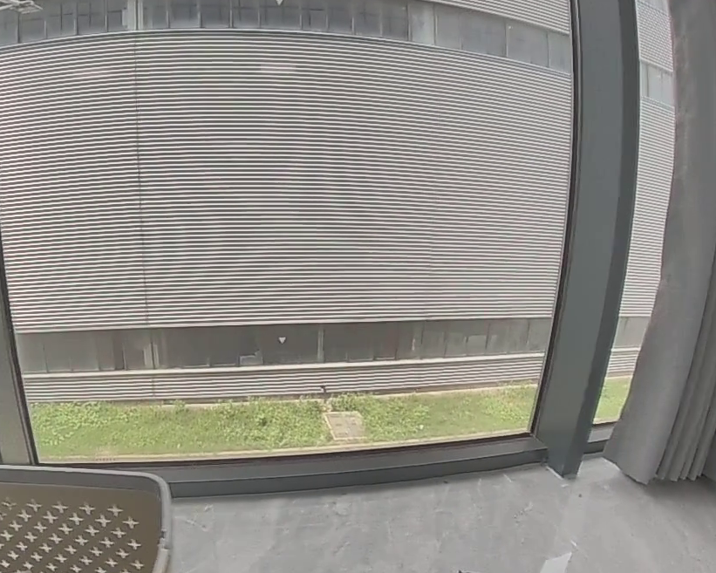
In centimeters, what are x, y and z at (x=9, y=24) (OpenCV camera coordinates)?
(-67.8, -58.8, 70.6)

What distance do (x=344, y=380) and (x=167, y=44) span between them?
86.4 centimetres

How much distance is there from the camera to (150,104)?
0.85 meters

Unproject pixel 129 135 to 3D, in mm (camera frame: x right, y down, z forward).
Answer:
(-452, -327, 843)

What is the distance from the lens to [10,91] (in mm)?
737

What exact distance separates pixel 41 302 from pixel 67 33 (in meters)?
0.59

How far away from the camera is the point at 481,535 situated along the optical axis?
0.94m

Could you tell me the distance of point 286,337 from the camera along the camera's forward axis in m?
1.04

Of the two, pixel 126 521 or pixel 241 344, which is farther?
pixel 241 344

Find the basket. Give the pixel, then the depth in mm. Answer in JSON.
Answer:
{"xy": [68, 537], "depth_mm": 475}

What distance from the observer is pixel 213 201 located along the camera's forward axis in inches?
36.57

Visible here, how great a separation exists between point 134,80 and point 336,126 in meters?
0.44

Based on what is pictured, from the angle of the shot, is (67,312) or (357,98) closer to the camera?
(67,312)

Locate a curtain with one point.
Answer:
(679,203)

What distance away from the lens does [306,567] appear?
78.8 centimetres

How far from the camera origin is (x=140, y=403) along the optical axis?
95.3cm

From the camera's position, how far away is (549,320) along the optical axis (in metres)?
1.28

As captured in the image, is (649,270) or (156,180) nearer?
(156,180)

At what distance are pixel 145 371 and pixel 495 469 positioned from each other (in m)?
0.98
